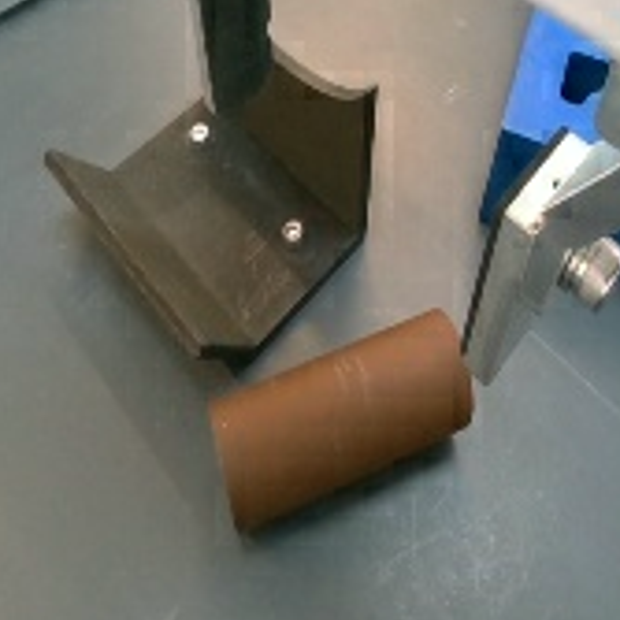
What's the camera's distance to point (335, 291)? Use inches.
The camera is 11.4 in from point (335, 291).
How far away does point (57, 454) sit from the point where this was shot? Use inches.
Estimated at 10.0 in.
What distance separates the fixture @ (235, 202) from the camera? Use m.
About 0.305 m from the camera.
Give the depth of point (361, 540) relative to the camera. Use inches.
9.3 in.
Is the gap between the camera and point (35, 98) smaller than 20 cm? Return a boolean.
False
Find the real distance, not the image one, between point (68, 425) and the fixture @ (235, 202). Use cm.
Roughly 11.5 cm in a straight line.
